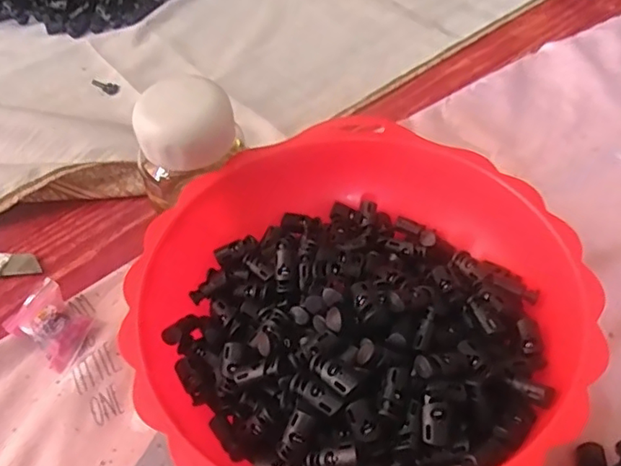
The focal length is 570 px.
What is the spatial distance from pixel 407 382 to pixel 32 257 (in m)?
0.29

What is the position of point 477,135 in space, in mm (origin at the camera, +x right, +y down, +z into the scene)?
(135, -77, 482)

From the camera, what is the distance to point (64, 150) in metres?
0.48

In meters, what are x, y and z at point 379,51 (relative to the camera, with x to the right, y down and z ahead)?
(0.064, -0.170, 0.569)

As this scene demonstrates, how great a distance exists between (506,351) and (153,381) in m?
0.19

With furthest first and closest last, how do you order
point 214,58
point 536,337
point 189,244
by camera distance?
1. point 214,58
2. point 189,244
3. point 536,337

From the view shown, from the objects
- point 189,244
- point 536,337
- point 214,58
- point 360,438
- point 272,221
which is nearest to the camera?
point 360,438

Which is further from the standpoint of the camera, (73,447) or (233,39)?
(233,39)

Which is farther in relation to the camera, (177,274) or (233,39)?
(233,39)

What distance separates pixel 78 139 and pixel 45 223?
81mm

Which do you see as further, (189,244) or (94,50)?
(94,50)

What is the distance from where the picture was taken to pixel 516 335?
312 millimetres

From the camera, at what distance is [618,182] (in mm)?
447

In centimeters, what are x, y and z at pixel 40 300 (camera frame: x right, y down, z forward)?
(-18.0, 4.5, 37.1)

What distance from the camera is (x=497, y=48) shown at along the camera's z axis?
1.843 ft

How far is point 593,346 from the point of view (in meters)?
0.28

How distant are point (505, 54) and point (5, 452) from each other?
1.710 ft

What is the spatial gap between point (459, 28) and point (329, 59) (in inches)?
5.31

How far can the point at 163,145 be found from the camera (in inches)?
13.84

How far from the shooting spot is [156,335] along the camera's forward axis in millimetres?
307

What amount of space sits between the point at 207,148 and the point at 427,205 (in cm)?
15.0

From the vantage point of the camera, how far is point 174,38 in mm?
589

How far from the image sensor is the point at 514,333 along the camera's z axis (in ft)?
1.03
